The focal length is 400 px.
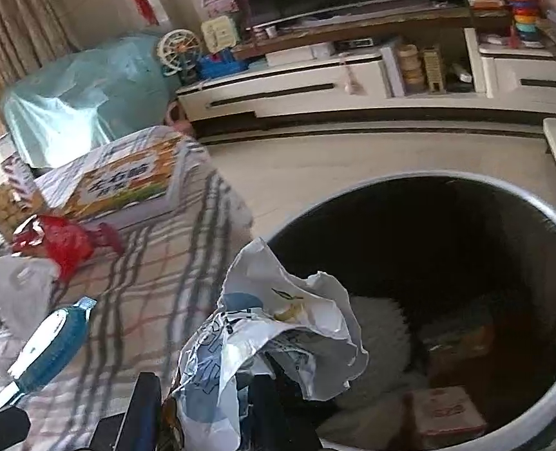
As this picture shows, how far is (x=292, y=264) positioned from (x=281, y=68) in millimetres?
1647

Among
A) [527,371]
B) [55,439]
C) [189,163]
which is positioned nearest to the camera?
[55,439]

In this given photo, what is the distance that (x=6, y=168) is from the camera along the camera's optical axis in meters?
0.472

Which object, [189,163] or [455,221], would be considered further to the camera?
[189,163]

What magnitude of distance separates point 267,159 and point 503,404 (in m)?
1.594

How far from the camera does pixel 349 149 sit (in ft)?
5.228

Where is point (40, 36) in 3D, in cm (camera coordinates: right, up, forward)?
(-162.2, 146.9, 228.8)

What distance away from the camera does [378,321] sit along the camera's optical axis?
11.06 inches

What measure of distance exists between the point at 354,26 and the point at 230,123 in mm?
852

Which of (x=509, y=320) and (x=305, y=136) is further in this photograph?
(x=305, y=136)

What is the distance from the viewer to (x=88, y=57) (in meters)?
2.088

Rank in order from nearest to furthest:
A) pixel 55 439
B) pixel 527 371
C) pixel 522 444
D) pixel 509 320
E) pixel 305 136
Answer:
1. pixel 522 444
2. pixel 55 439
3. pixel 527 371
4. pixel 509 320
5. pixel 305 136

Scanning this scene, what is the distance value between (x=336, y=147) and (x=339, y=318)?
62.43 inches

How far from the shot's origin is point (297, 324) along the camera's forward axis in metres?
0.116

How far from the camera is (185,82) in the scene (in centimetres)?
208.4

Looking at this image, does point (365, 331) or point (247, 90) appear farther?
point (247, 90)

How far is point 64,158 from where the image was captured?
204.1 cm

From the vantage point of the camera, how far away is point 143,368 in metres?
0.218

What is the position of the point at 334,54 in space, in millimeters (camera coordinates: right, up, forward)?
(272, 756, 1637)

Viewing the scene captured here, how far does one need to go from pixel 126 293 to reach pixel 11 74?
273.4 centimetres

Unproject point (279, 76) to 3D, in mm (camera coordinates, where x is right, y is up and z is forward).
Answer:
(31, 683, 1742)

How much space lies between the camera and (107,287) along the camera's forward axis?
0.307 m

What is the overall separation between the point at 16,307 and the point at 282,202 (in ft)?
3.853
